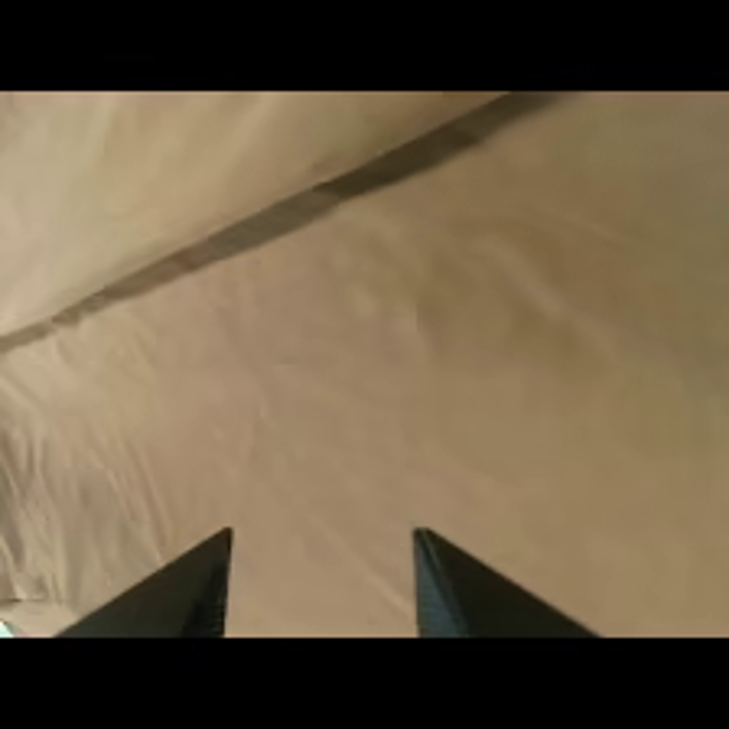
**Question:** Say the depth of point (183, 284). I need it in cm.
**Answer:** 33.9 centimeters.

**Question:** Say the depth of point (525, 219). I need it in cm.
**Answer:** Looks like 20.9 centimeters.

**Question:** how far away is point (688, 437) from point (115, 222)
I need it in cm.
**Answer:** About 27.8 centimeters, straight-line.

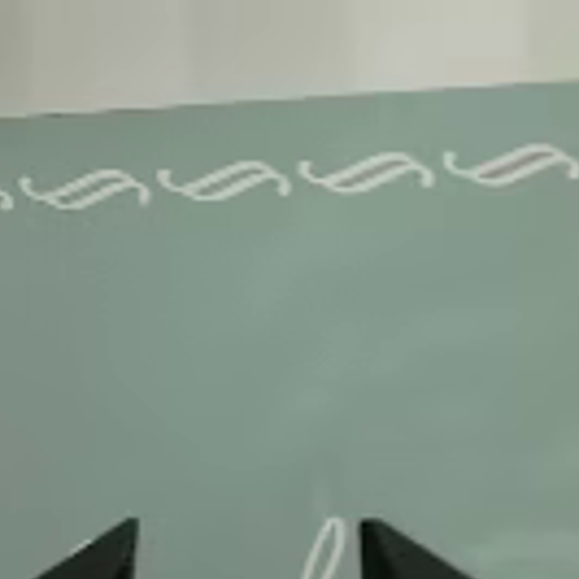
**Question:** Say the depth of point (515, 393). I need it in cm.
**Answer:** 26.7 centimeters.

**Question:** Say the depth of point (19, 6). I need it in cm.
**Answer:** Looks like 25.9 centimeters.

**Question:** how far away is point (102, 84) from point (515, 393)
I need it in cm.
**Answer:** About 13.6 centimeters, straight-line.

